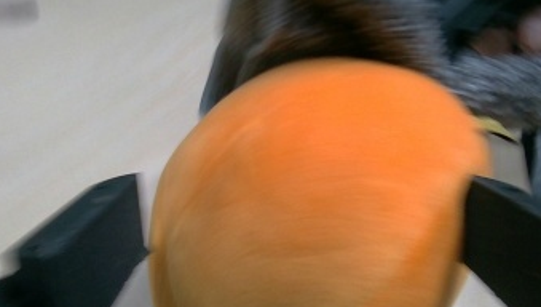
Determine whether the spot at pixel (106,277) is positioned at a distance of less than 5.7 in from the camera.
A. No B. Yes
B
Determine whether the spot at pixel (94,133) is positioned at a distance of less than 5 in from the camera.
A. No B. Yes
A
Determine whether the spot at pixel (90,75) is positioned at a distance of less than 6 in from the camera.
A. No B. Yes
A
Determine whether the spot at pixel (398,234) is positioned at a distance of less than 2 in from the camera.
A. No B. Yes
A
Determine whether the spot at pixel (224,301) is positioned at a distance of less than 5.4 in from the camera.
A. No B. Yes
B
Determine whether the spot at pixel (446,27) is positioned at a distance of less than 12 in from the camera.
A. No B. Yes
B
